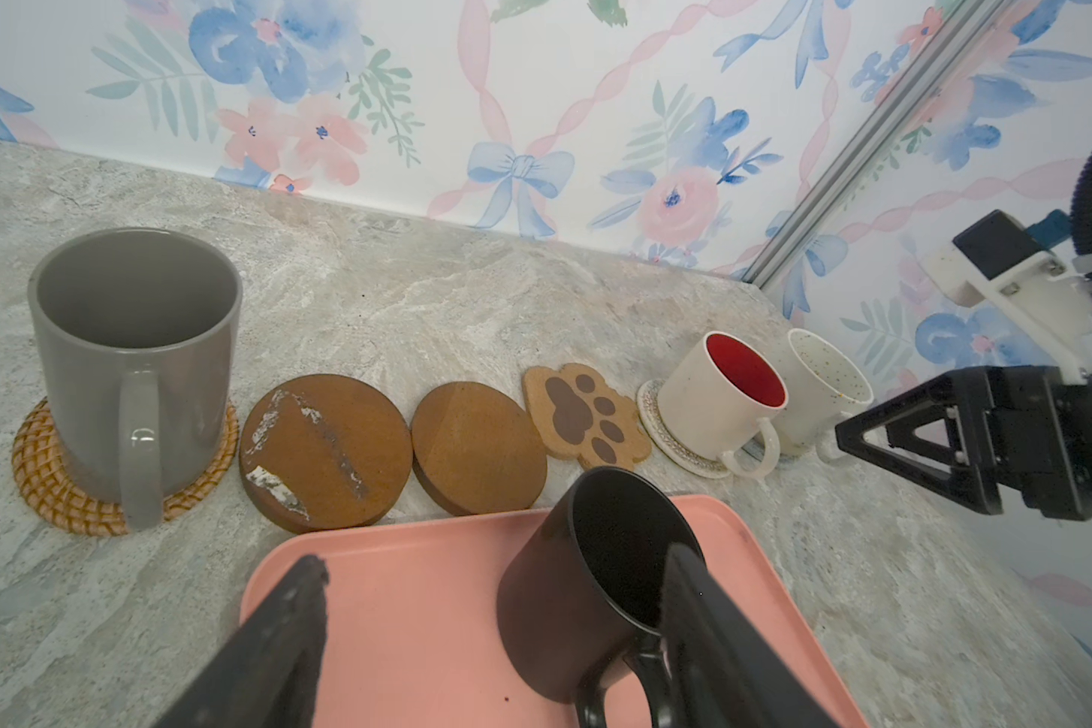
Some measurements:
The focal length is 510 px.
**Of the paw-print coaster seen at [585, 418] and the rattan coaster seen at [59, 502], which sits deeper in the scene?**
the paw-print coaster

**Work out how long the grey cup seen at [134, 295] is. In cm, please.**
13.2 cm

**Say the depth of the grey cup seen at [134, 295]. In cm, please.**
26.4 cm

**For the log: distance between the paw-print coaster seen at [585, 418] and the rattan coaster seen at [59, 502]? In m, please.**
0.361 m

